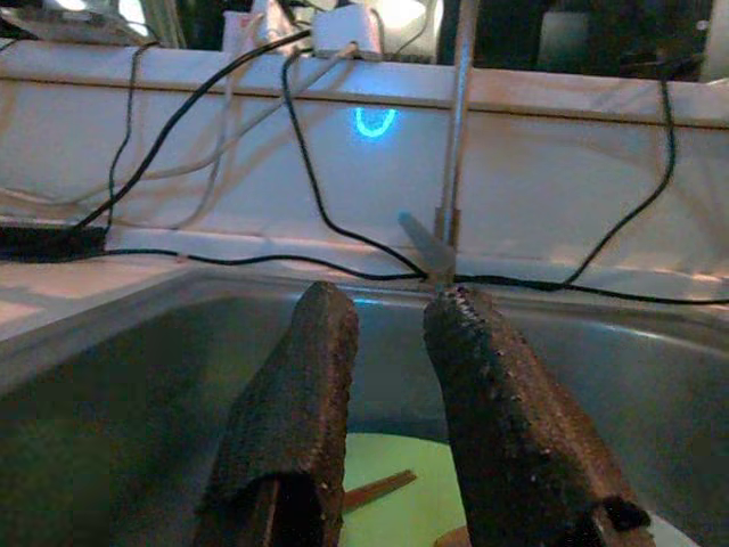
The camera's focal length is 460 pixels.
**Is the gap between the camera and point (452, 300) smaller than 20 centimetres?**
yep

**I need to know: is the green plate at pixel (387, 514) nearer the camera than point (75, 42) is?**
yep

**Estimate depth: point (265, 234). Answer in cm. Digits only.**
54.3

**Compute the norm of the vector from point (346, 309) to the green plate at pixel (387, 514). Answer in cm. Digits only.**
33.9

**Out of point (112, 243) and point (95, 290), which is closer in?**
point (95, 290)

